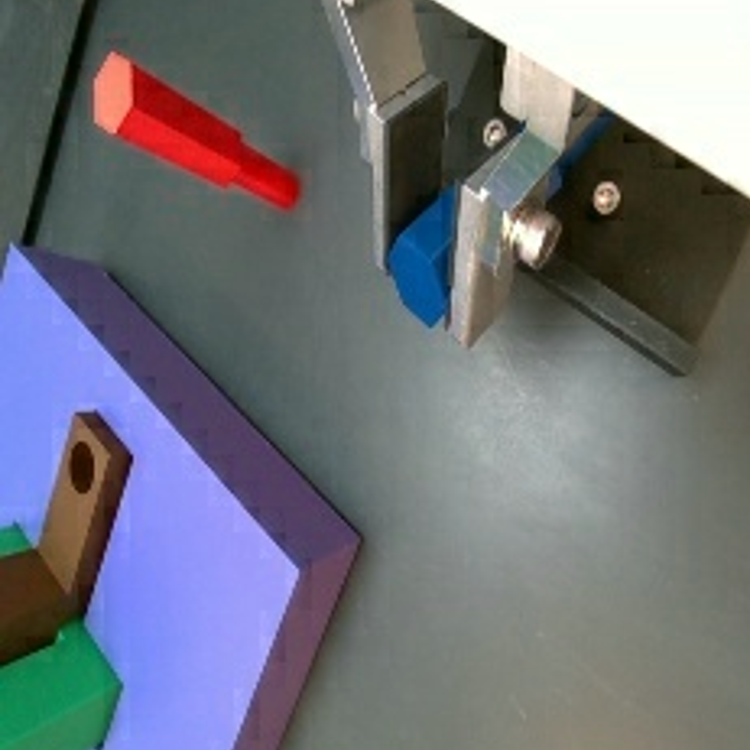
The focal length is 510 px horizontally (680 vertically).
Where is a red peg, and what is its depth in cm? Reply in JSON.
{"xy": [131, 105], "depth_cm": 17.6}
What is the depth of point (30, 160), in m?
0.345
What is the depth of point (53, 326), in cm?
26.7
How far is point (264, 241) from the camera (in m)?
0.277
